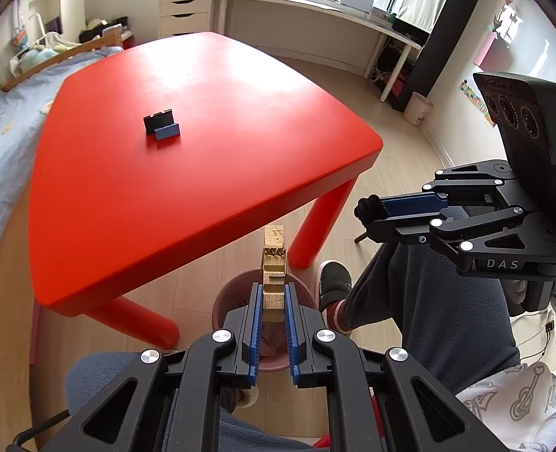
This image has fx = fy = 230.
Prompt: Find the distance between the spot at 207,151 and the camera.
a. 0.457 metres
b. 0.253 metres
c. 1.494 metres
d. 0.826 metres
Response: b

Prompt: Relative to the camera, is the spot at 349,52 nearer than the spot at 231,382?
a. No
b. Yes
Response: a

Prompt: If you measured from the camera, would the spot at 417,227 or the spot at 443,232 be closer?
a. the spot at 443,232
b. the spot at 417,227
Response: a

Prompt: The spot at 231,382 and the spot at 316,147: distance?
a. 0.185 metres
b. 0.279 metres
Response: b

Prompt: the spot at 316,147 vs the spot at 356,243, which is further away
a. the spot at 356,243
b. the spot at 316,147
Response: a

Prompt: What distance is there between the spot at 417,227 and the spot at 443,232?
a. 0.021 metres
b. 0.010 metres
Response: a

